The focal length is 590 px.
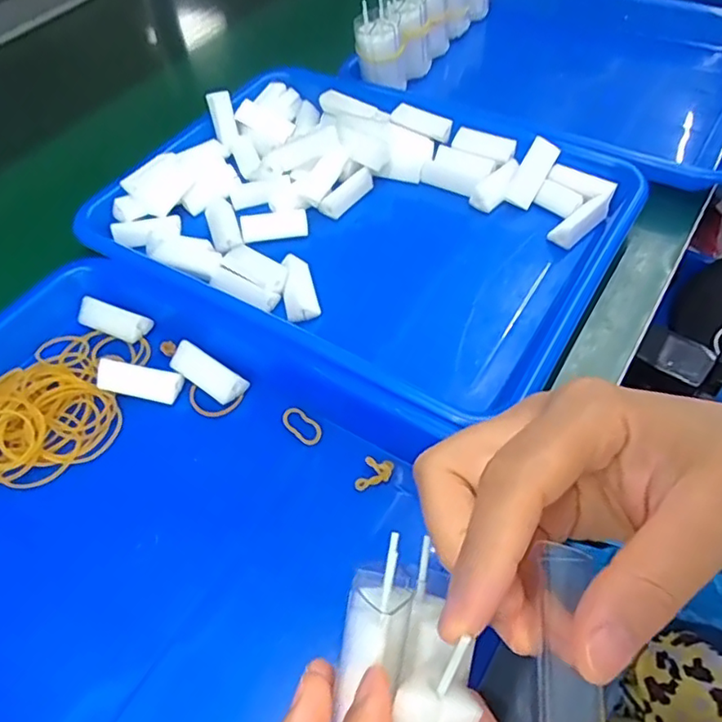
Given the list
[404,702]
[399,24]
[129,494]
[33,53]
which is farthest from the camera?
[33,53]

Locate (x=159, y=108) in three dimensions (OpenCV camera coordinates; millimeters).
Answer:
(-550, -690, 1606)

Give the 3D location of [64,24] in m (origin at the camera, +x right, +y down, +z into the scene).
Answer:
(-0.717, -0.814, 1.421)

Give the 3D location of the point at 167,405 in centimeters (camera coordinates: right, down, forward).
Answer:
(-11.1, 2.5, 33.6)

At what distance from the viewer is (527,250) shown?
0.397 meters

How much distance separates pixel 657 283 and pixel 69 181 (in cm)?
163.2

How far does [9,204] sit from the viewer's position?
5.068ft

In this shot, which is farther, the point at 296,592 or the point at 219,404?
the point at 219,404

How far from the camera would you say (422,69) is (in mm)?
537

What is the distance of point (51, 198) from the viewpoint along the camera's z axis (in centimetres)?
160.2

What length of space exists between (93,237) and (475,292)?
0.848 feet

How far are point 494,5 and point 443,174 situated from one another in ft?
0.967

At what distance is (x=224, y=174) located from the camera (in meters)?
0.446

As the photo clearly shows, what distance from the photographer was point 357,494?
0.296m

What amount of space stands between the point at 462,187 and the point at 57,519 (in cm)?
33.8

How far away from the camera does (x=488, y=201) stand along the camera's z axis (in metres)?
0.416

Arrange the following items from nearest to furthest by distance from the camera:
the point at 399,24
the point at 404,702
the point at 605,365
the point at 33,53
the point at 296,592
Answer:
the point at 404,702 < the point at 296,592 < the point at 605,365 < the point at 399,24 < the point at 33,53

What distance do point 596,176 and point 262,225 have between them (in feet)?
0.775

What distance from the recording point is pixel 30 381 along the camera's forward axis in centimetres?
33.2

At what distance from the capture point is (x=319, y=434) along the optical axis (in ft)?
1.044

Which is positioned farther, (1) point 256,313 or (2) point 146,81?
(2) point 146,81

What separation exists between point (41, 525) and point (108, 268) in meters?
0.164

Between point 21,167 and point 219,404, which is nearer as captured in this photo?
point 219,404
